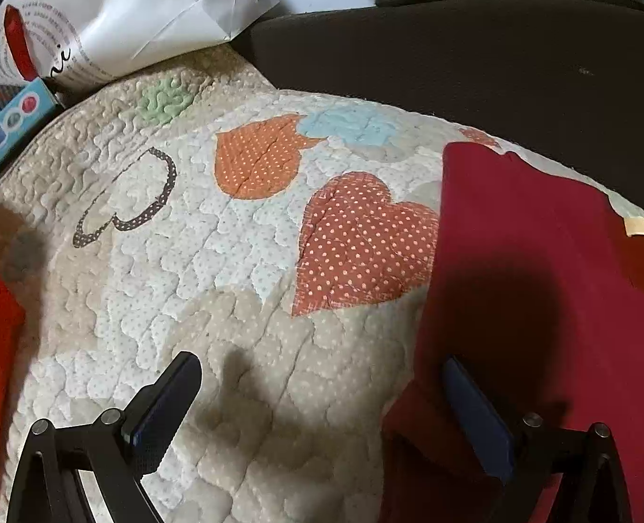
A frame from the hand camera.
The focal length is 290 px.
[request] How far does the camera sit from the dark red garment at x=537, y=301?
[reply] Around 0.11m
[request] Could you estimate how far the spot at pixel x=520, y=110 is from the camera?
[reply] Around 0.21m
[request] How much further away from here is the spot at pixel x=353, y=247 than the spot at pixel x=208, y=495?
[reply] Around 0.07m
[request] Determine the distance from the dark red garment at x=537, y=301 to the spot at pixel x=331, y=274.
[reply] Around 0.11m
